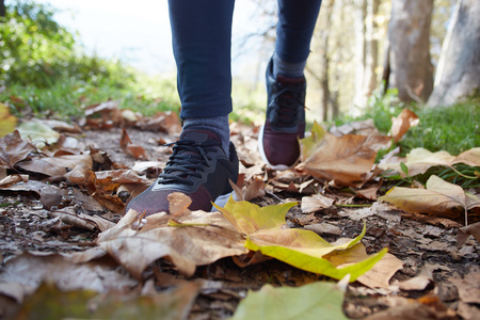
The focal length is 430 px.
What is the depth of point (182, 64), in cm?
70.5
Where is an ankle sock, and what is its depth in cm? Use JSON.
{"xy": [211, 126], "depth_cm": 75.3}
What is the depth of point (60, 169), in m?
0.800
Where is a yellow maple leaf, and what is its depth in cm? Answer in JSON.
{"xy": [293, 241], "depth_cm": 53.4}
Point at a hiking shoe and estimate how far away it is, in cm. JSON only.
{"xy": [192, 175], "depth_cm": 68.2}
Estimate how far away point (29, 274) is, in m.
0.455
